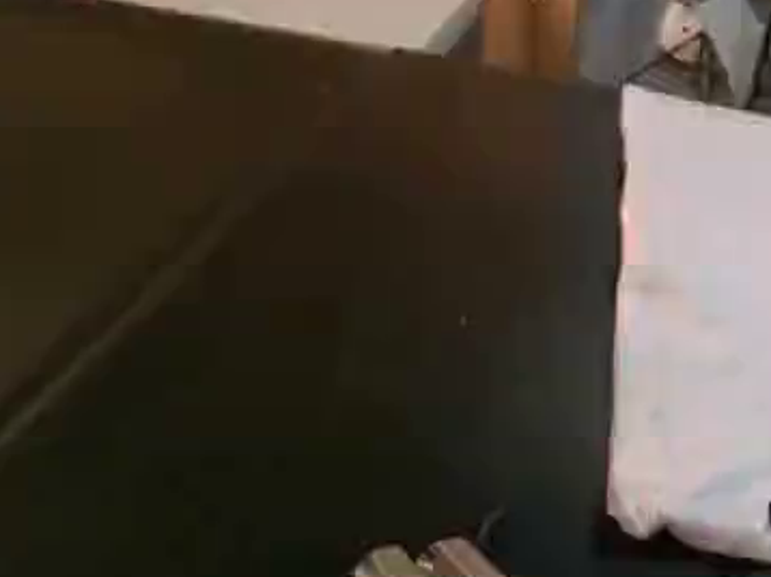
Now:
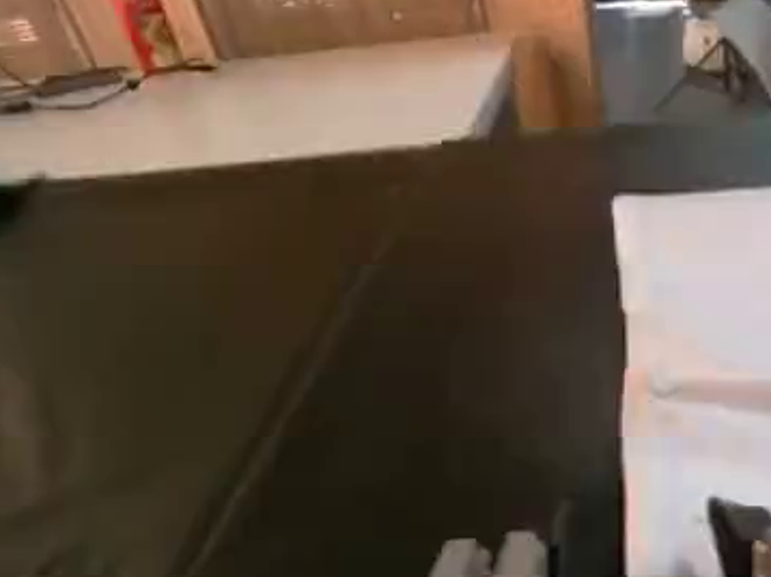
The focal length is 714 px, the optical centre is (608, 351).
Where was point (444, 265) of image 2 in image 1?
[367, 191]
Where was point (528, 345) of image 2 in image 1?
[450, 312]
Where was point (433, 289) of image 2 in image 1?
[347, 216]
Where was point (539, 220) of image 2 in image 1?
[490, 166]
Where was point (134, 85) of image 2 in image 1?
out of view
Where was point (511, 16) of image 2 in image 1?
out of view
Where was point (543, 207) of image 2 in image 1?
[498, 153]
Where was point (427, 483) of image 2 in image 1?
[284, 467]
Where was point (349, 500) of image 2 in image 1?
[172, 469]
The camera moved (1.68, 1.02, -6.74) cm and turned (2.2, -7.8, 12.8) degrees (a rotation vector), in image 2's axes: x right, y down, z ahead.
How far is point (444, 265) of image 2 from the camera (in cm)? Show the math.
Match in image 1: (367, 191)
Lens distortion: small
Without the rotation = (367, 191) rotated by (-2.2, 7.8, -12.8) degrees = (447, 269)
Shift in y = 269 - 265 = 4 px, too small to triangulate
Depth ≈ 50.4 cm
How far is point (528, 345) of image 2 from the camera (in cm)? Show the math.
Match in image 1: (450, 312)
Lens distortion: small
Without the rotation = (450, 312) rotated by (-2.2, 7.8, -12.8) degrees = (547, 364)
Shift in x = 547 - 528 = 19 px
Pixels from centre = 547 - 608 = -61 px
Depth = (focal length · move right - pixels from centre · move ahead) / shift = (714 · 1.68 - (-61) · (-6.74)) / 19 = (1199.52 - 411.14) / 19 = 788.38 / 19 = 41.5 cm
